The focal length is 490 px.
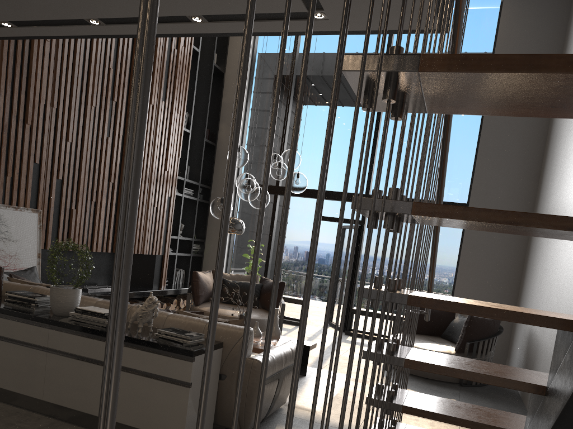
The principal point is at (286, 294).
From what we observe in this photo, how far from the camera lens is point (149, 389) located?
3.15 m

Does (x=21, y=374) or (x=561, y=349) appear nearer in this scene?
(x=561, y=349)

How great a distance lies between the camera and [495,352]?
7.91m

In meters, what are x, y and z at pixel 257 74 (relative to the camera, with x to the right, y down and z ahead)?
(-0.55, -4.20, 9.34)

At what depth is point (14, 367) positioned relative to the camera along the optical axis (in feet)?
11.6

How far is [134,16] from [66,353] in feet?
7.21

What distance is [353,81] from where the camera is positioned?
937 mm

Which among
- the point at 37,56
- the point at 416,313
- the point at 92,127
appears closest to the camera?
the point at 416,313

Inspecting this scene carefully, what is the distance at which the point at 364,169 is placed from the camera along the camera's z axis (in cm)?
81

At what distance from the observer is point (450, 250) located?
8328 millimetres

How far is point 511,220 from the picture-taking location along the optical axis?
1.03 m

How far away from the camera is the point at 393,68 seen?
2.82ft

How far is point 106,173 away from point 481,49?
20.6 ft

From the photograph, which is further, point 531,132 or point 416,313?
point 531,132

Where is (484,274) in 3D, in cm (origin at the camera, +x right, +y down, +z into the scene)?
(320, -32, 791)

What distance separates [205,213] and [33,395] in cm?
645

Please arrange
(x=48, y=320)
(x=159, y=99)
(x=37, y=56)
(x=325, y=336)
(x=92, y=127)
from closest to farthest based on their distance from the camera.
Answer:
(x=325, y=336), (x=48, y=320), (x=37, y=56), (x=92, y=127), (x=159, y=99)

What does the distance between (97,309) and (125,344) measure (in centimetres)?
45

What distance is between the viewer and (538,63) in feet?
2.57

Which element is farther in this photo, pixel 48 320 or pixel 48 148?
pixel 48 148

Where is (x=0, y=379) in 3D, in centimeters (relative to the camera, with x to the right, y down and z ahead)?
(-209, 62, 358)

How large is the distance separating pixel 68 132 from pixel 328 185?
4630 mm

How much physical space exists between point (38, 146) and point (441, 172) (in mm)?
4977
